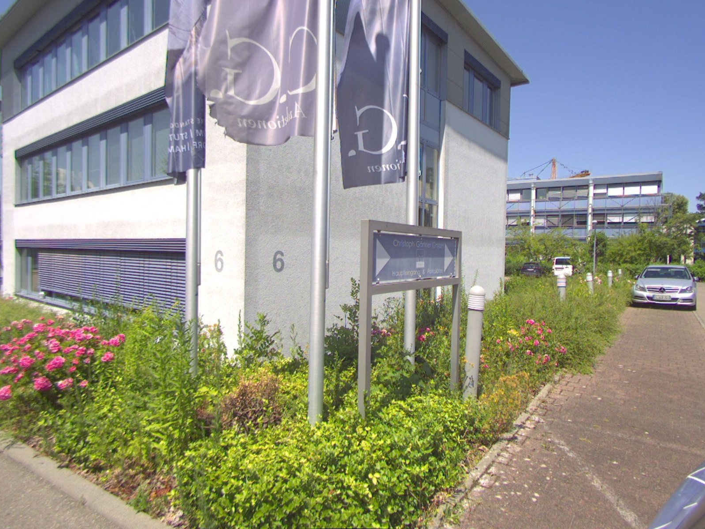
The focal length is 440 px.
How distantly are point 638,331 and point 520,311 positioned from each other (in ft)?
12.3

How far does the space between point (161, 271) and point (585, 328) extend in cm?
852

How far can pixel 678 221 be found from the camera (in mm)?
36688

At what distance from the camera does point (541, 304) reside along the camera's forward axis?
7926 millimetres

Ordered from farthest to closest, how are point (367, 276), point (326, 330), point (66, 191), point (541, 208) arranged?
1. point (541, 208)
2. point (66, 191)
3. point (326, 330)
4. point (367, 276)

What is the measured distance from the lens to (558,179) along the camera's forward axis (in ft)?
162

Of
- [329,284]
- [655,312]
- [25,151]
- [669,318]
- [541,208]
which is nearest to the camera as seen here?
[329,284]

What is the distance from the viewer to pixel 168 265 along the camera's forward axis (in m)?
9.68

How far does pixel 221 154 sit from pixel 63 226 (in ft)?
27.0

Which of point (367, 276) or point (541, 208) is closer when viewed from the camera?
point (367, 276)

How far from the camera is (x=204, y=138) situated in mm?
4041

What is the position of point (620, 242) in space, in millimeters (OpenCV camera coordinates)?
(23042, -1853, 37683)

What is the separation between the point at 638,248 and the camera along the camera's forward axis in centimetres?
3630

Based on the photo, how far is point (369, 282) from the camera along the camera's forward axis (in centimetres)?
288

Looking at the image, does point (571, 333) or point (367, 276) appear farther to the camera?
point (571, 333)

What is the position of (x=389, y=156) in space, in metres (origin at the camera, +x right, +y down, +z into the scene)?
(0.39, -1.09, 4.57)

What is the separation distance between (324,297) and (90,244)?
11335mm

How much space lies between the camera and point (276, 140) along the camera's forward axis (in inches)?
137

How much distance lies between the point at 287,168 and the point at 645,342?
23.6 feet

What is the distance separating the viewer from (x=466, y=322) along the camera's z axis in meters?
6.80

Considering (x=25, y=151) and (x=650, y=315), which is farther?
(x=25, y=151)

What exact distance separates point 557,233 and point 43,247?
4053 centimetres

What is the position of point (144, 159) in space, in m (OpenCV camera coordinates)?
(-4.93, -2.39, 10.31)
